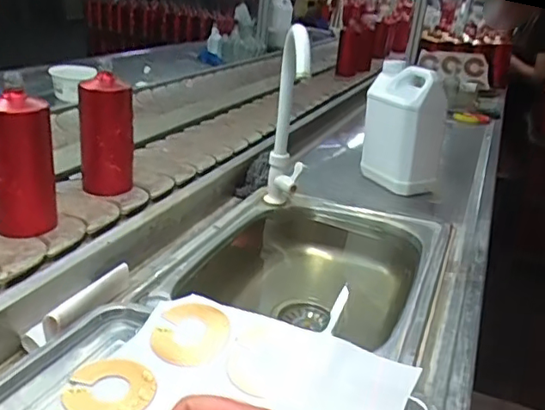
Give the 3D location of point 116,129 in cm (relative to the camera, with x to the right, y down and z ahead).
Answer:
(-25.3, -12.2, 90.4)

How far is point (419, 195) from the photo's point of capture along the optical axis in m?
1.069

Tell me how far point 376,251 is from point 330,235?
87 millimetres

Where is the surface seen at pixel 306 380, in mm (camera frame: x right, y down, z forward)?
(33, 172, 547)

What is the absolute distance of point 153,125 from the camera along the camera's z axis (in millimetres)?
1428

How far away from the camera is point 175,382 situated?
538 mm

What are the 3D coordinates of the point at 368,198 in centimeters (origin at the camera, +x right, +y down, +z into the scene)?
(19.7, -1.3, 114.6)

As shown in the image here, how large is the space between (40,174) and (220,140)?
1.802 feet

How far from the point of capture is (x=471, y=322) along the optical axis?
26.07 inches

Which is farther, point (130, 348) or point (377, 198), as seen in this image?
point (377, 198)

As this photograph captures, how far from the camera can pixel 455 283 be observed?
0.744m

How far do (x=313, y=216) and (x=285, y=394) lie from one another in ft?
1.606

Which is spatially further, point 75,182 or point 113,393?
point 75,182

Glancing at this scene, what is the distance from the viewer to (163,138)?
4.222ft

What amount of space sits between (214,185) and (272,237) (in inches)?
5.83

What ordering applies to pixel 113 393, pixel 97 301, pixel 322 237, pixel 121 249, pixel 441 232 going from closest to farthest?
1. pixel 113 393
2. pixel 97 301
3. pixel 121 249
4. pixel 441 232
5. pixel 322 237

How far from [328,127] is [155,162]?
0.625m

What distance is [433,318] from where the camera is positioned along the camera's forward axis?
2.181 ft

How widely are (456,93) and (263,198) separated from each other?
3.720 feet

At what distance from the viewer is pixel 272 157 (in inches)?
38.89

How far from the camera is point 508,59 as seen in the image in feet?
7.800

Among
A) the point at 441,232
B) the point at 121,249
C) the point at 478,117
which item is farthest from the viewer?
the point at 478,117

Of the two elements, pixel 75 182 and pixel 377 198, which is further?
pixel 377 198
